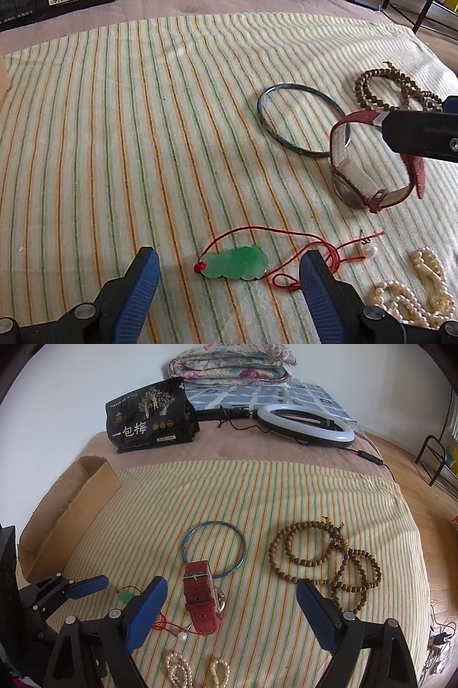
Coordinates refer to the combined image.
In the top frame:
What would you say the width of the green pendant at column 236, row 264 is, in cm?

approximately 1.5 centimeters

How far off is the green pendant at column 236, row 264 from whoever took this picture, in cm?

approximately 13.2 centimeters

